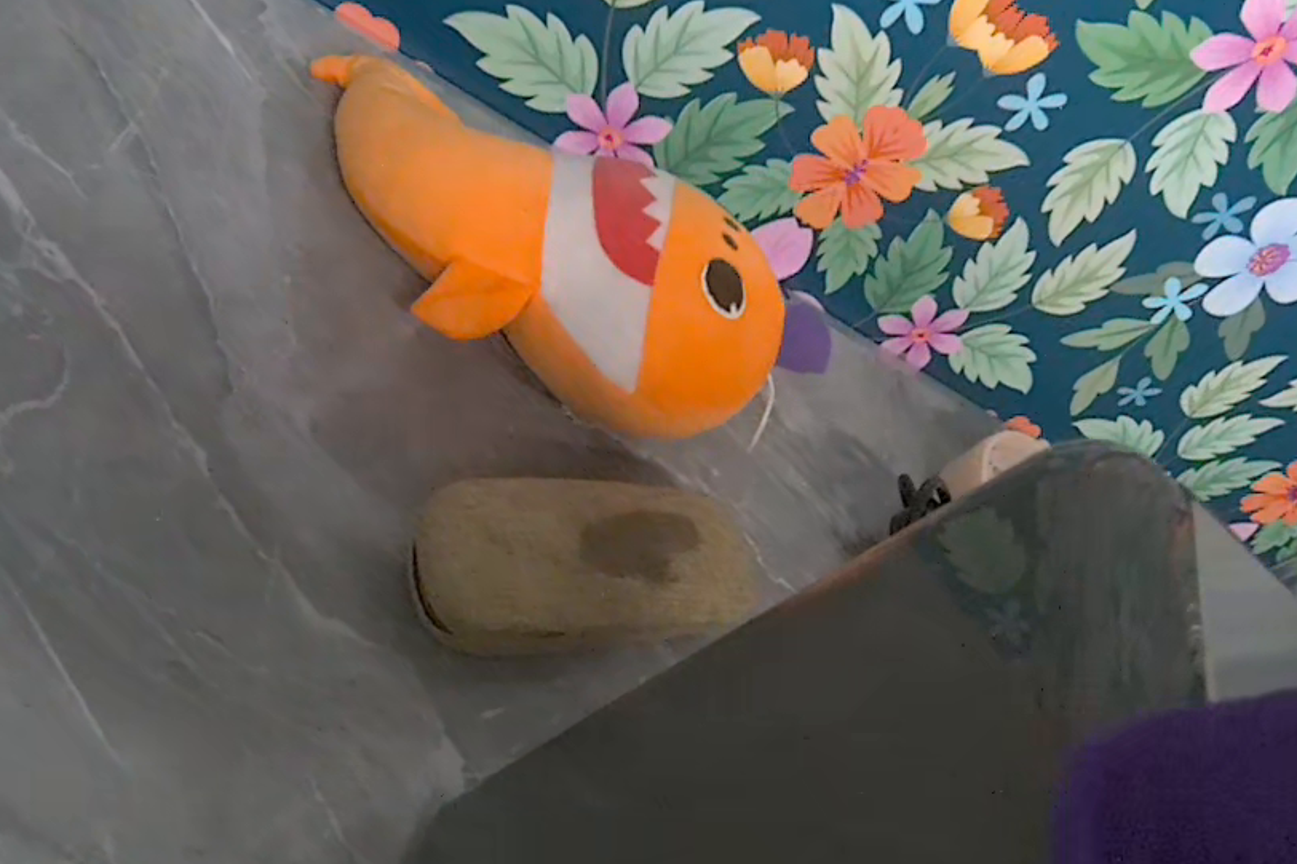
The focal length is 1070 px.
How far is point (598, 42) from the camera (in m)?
0.54
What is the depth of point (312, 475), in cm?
39.5
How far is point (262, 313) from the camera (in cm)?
41.2
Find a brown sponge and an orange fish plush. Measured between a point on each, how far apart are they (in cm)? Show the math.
Brown sponge: at (548, 559), depth ≈ 40.1 cm
Orange fish plush: at (571, 253), depth ≈ 41.8 cm
Gap in the image plane ≈ 11.1 cm
Depth gap = 41.8 − 40.1 = 1.7 cm
Straight-line distance = √(gap in the image plane² + depth gap²) = √(11.1² + 1.7²) = 11.2 cm
